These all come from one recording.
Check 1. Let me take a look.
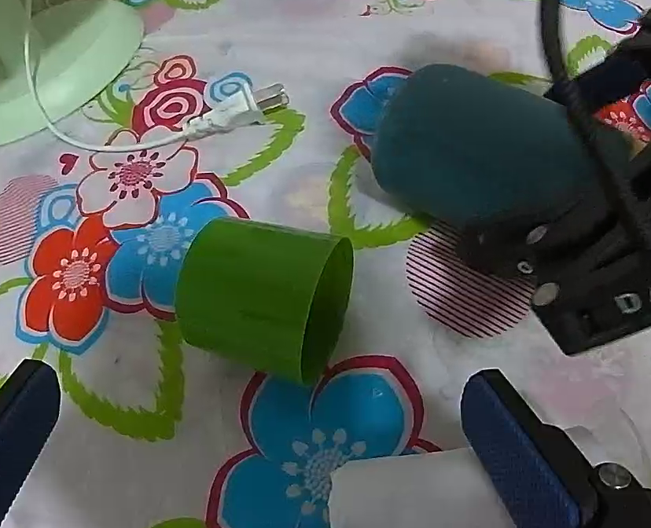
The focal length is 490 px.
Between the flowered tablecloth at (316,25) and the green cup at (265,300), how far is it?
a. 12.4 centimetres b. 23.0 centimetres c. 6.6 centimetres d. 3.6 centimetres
b
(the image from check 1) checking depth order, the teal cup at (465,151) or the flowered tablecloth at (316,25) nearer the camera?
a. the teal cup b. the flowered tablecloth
a
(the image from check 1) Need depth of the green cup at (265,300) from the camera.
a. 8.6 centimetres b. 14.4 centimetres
b
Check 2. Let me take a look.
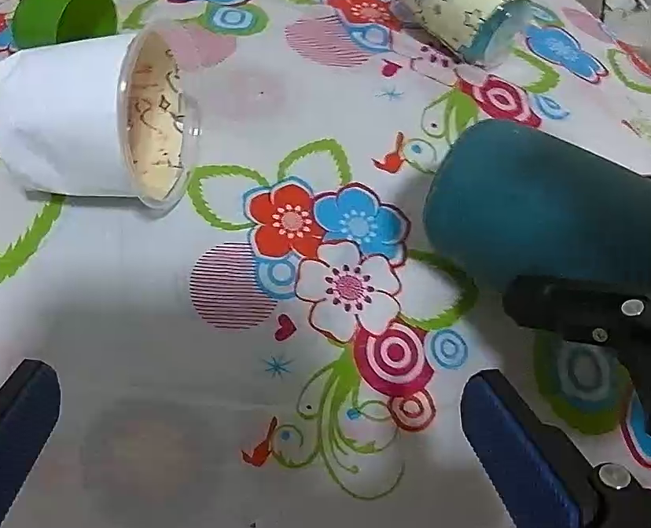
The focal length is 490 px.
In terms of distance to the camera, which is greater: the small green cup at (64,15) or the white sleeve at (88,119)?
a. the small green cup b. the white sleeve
a
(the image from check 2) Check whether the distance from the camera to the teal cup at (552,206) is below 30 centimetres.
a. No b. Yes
b
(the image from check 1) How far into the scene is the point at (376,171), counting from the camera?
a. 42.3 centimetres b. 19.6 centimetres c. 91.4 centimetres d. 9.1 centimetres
b
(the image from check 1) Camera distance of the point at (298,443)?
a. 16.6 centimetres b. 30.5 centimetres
a
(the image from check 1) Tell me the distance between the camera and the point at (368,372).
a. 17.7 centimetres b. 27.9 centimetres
a
